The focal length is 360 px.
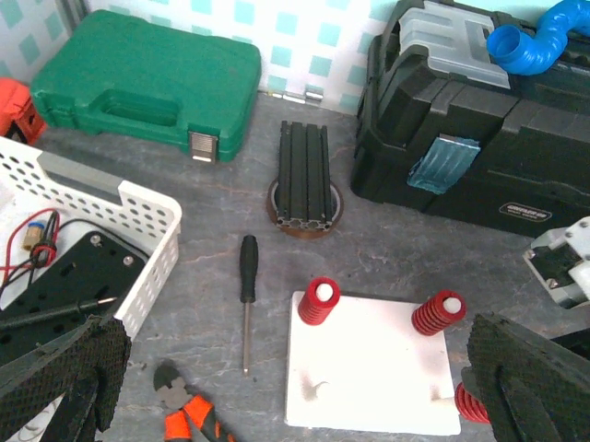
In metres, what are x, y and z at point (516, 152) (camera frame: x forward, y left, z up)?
(0.358, -0.195, 0.079)

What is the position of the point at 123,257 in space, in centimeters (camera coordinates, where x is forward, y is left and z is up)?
(34.6, 18.8, -2.4)

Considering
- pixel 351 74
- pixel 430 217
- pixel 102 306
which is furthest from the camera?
pixel 351 74

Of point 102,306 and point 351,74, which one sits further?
point 351,74

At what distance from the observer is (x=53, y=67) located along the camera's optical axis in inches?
15.80

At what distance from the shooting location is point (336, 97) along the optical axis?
1.885 feet

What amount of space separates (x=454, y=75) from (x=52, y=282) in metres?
0.41

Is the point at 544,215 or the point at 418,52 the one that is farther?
the point at 544,215

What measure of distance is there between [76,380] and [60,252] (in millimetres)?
339

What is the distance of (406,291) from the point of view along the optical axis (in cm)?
41.1

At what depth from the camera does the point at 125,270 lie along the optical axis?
340mm

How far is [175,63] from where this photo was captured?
44.7 cm

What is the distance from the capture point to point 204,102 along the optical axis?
42.3 cm

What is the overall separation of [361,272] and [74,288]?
0.940ft

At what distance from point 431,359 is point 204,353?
0.718 ft

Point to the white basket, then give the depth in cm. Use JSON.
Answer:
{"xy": [147, 230], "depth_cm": 35.4}

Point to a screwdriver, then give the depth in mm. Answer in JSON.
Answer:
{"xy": [247, 295], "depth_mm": 356}

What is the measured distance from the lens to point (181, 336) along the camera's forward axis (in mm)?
337

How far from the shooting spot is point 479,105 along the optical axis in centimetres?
32.9
